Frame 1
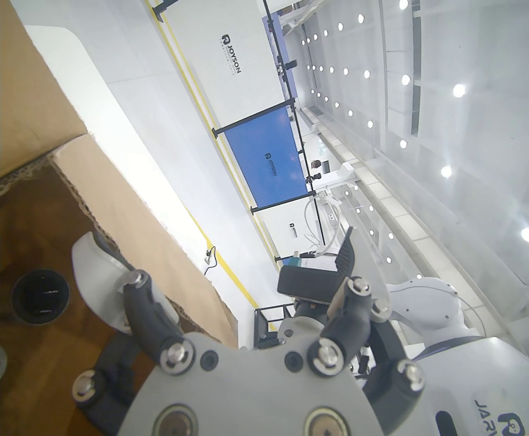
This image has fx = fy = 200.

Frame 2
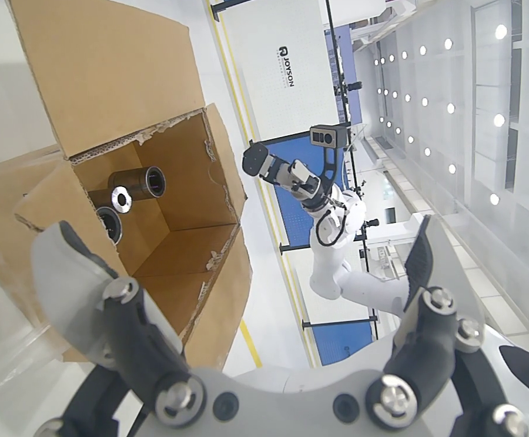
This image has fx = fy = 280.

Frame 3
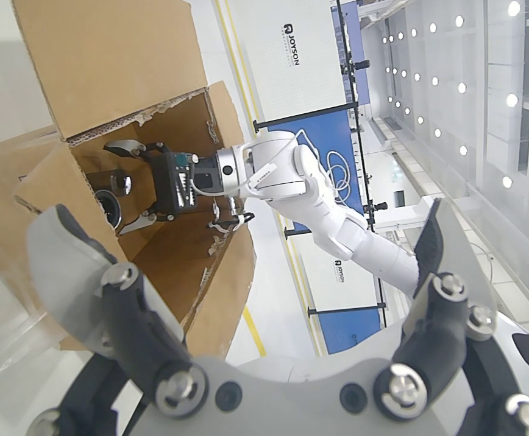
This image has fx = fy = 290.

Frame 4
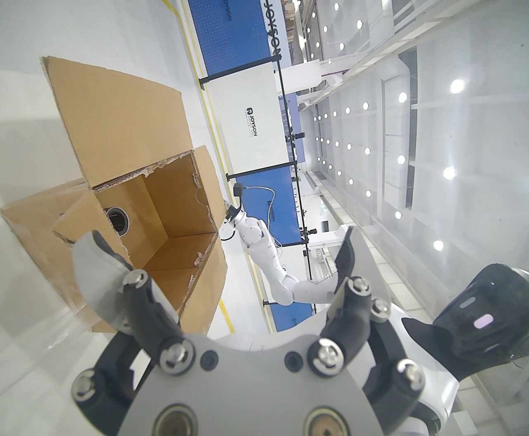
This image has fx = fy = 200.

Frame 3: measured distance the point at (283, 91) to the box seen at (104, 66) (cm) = 301
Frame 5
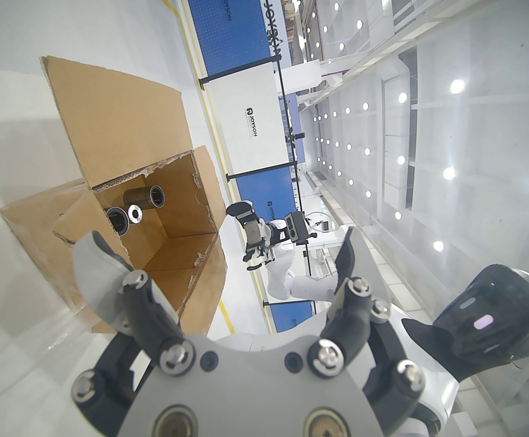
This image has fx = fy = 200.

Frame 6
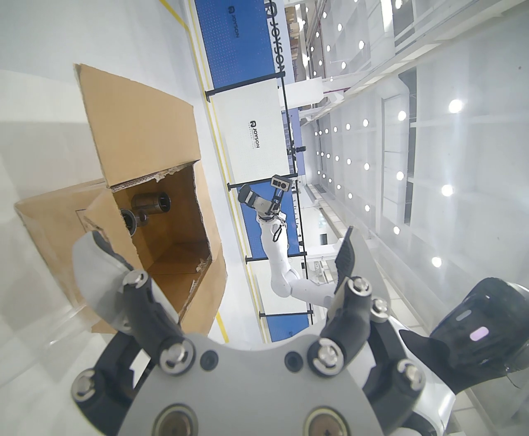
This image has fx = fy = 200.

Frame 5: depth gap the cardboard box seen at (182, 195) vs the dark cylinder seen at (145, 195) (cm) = 9
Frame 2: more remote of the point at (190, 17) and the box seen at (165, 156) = point at (190, 17)
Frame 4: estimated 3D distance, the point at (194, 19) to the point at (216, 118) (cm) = 123
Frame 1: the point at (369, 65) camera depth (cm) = 513
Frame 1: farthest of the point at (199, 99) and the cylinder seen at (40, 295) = point at (199, 99)
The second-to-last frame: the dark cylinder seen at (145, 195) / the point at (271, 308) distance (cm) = 401
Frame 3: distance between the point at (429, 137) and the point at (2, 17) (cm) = 857
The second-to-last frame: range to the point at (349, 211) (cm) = 755
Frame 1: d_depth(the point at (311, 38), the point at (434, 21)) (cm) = 266
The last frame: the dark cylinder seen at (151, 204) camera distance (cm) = 43
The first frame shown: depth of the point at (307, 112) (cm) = 691
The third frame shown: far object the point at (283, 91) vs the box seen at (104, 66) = point at (283, 91)
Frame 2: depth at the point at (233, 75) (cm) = 297
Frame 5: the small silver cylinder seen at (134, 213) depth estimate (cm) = 41
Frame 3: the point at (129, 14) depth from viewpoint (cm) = 26
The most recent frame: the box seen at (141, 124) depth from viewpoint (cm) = 25
